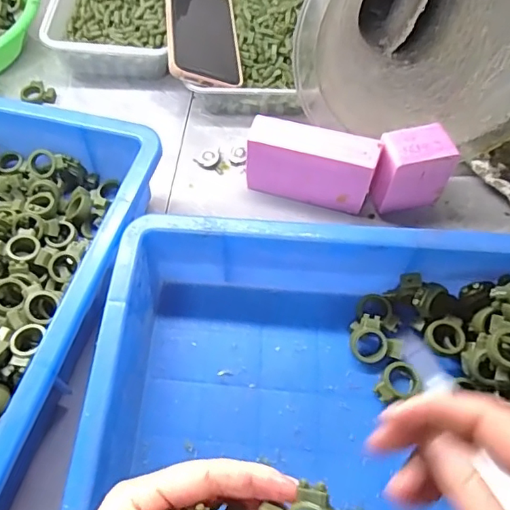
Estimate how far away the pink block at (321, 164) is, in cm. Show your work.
Edge pixels: (247, 148), (373, 178)
Physical size ≈ 11.7 cm
Size in the image = √((373 - 247)² + (178 - 148)²) = 130 px
Focal length ≈ 500 px
Depth = focal length × physical size / size in the image = 500 × 11.7 / 130 = 45.0 cm
